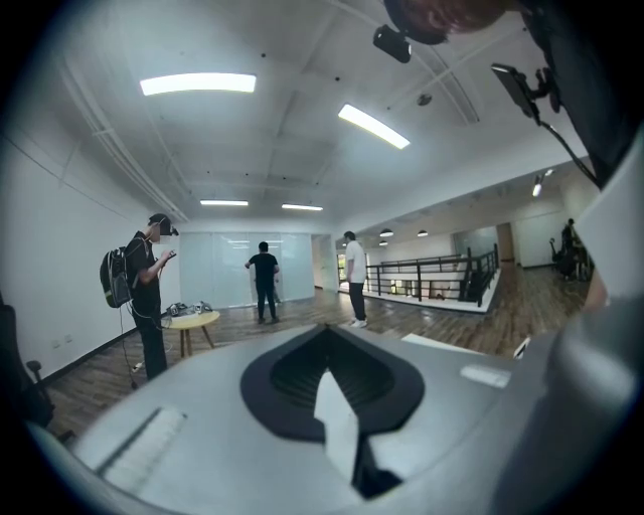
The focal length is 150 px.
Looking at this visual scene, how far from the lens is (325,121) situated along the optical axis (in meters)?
2.096

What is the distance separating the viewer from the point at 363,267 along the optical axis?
2421 millimetres

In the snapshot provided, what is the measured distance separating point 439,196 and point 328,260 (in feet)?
12.531

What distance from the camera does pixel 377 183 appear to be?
3.561 metres

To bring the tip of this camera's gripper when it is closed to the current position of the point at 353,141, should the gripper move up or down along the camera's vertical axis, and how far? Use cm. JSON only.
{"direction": "up", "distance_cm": 225.8}

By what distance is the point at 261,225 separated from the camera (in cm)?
424.3

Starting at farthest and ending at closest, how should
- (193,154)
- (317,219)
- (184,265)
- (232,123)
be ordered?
(317,219)
(184,265)
(193,154)
(232,123)

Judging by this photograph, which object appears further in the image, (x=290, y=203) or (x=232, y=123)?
(x=290, y=203)

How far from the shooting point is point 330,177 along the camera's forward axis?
3797 mm

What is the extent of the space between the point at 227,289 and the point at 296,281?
1.946 m

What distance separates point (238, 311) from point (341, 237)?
12.104ft

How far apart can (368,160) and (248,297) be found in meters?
4.619

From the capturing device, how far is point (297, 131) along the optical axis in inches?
89.10

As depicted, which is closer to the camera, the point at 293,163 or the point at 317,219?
the point at 293,163

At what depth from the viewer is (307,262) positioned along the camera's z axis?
4774mm

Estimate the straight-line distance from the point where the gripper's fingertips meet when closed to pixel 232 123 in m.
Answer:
3.071

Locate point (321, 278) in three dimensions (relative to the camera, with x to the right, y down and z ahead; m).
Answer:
(-0.055, 0.929, 5.649)

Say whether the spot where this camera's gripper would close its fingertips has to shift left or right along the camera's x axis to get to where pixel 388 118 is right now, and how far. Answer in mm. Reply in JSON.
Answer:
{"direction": "right", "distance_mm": 1035}

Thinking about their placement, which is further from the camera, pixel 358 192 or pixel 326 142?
pixel 358 192

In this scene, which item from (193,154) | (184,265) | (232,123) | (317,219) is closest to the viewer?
(232,123)

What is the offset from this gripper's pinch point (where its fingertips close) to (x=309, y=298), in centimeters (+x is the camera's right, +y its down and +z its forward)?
(-41.9, 131.4, 440.6)

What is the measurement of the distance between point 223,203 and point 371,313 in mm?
3930

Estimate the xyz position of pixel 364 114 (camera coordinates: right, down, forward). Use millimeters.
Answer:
(434, -1451, 1232)

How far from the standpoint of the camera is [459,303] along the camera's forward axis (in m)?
2.346

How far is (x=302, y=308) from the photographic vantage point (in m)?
3.515

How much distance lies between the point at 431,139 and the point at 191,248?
5.905 metres

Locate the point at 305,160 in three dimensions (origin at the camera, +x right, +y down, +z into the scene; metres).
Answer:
(-0.387, -2.053, 3.055)
